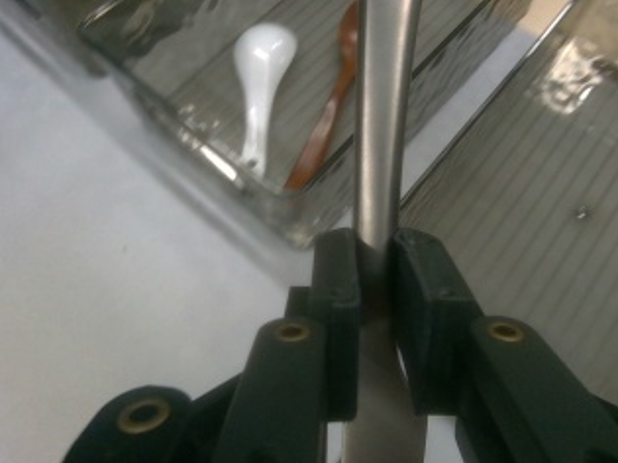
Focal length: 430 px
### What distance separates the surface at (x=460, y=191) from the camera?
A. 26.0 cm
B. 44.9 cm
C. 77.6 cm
A.

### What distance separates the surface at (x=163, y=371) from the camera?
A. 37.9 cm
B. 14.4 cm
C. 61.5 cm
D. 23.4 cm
D.

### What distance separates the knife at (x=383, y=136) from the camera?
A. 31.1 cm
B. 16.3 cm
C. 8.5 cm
C.

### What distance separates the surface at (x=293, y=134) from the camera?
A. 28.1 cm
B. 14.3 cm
A.

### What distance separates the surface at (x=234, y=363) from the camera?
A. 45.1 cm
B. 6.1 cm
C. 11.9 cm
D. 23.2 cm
D.

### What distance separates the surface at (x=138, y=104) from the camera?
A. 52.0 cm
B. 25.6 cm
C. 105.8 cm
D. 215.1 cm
B.

